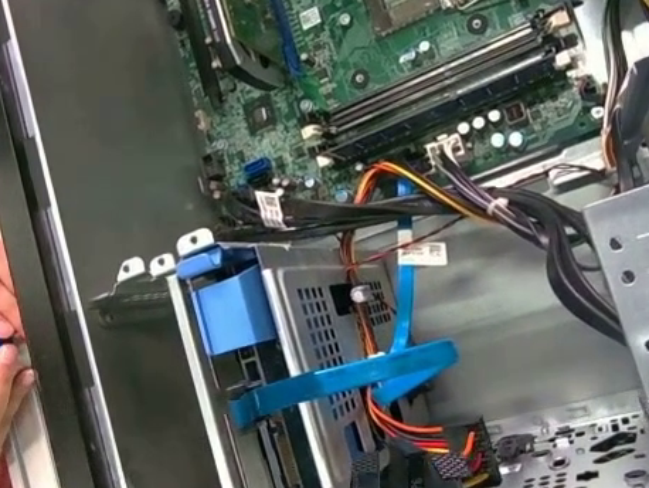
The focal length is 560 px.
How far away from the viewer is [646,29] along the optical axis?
11.23 inches

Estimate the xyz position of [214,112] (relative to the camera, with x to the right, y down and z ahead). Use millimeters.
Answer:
(-74, -90, 395)

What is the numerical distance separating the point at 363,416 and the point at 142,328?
0.12 metres

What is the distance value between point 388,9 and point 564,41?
109 millimetres

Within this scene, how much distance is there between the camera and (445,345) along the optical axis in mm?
191

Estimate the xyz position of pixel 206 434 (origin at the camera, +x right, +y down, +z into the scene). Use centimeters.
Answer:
(-6.3, 10.2, 30.3)

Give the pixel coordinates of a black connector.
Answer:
[420, 475]

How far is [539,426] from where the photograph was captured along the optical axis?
313mm

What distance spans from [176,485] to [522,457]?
6.74 inches

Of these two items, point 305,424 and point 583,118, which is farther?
point 583,118

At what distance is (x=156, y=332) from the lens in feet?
0.99

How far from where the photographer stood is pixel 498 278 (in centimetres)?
32.8

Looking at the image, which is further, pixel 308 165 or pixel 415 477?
pixel 308 165

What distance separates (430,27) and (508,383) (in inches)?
8.47

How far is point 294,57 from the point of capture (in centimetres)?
35.7

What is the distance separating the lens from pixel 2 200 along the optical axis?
0.807 ft

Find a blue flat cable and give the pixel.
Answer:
(329, 380)

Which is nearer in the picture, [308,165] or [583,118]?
[583,118]

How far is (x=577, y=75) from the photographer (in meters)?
0.29
